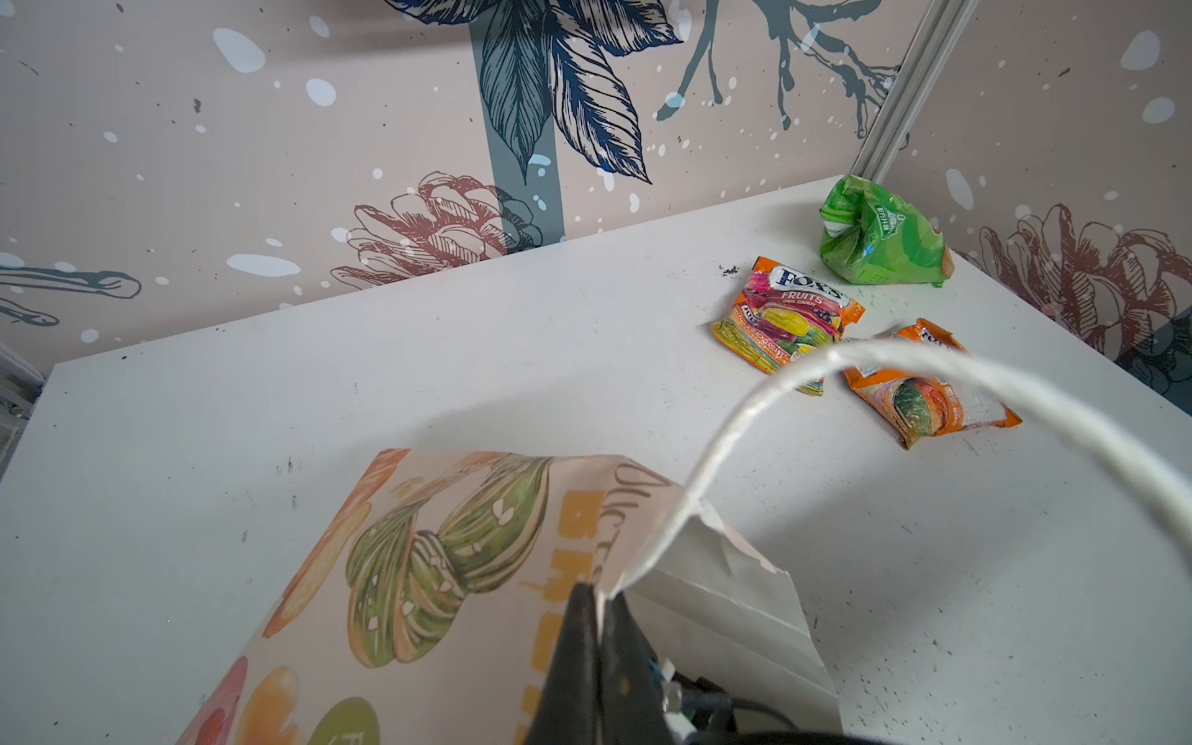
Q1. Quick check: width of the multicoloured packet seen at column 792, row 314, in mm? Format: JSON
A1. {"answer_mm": 109}

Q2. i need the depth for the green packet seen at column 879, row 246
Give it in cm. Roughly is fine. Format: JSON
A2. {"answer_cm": 49}

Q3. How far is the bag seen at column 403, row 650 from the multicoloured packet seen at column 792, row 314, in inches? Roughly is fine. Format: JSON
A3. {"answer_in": 18}

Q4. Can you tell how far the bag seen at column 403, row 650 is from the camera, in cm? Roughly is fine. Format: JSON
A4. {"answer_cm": 11}

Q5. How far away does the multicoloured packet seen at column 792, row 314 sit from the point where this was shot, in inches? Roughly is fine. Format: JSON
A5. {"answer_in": 18}

